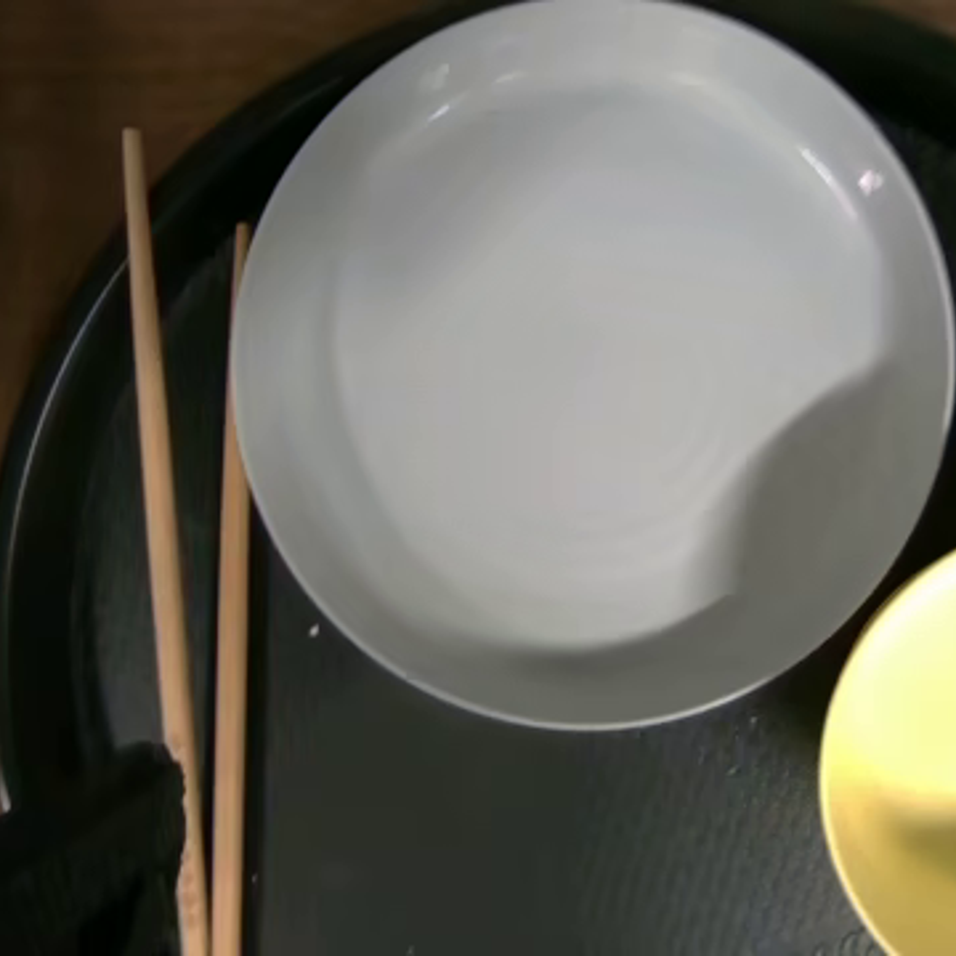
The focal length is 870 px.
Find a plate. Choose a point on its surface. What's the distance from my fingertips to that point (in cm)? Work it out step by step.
Where the fingertips would meet: at (567, 792), depth ~ 9.5 cm
Plate: at (596, 319), depth ~ 23.9 cm
Ahead = object depth - fingertip depth = 23.9 - 9.5 = 14.4 cm
Right of the fingertips ~ 0.8 cm
Down from the fingertips ~ -7.8 cm
Distance = sqrt(ahead**2 + right**2 + down**2) = sqrt(14.4**2 + 0.8**2 + (-7.8)**2) = 16.4 cm
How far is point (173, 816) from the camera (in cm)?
9.5
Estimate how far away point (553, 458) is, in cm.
24.2
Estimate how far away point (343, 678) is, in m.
0.254
